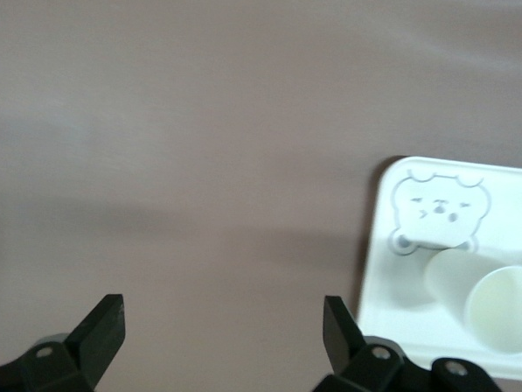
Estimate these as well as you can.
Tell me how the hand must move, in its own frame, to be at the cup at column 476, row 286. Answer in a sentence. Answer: In the end effector's own frame, reaching the cup at column 476, row 286 takes a move of 19.5 centimetres right, 2.8 centimetres down and 10.3 centimetres forward.
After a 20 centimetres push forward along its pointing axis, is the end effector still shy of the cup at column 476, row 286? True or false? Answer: false
